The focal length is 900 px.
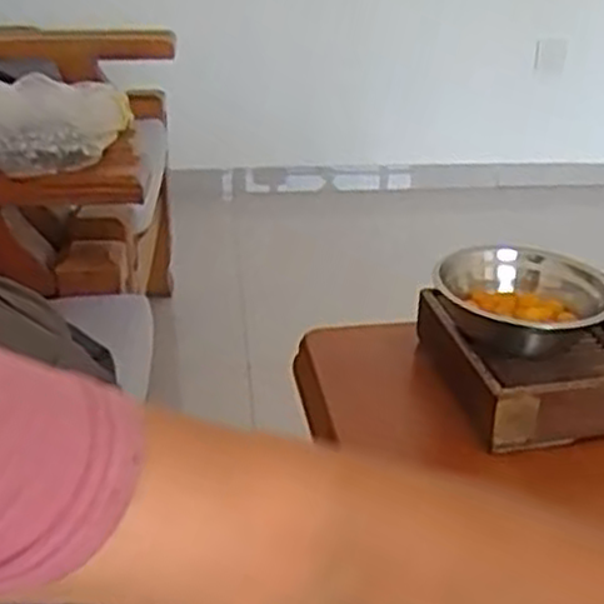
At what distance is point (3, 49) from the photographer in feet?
5.986

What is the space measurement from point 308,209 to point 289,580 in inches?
93.54

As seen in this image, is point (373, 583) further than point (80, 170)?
No

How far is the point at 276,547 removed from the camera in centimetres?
29.7

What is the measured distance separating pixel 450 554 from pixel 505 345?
0.555 metres

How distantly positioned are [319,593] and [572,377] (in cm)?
55.2

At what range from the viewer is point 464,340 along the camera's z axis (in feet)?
2.823

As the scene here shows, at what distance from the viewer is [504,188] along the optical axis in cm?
280.4

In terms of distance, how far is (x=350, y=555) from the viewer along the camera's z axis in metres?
0.305

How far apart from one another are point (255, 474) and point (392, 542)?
5.1cm

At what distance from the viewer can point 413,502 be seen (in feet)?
1.014

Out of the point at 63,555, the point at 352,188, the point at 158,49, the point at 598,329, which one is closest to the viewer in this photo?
the point at 63,555

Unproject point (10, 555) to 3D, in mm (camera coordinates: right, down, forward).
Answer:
(-79, 69, 248)

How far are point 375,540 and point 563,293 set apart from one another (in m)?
0.671

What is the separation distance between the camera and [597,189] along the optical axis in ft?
8.778

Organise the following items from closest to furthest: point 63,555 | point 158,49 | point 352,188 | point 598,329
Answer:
point 63,555 → point 598,329 → point 158,49 → point 352,188

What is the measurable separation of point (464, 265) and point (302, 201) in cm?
175.1

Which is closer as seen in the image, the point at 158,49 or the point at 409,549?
the point at 409,549

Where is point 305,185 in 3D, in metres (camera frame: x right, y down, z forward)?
(0.012, -0.349, 2.696)

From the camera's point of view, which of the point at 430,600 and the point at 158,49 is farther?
the point at 158,49

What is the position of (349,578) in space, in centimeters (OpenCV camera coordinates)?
(1.6, 9.3, 30.5)

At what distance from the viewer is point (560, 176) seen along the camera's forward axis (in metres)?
2.741

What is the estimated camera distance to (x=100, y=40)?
5.828ft
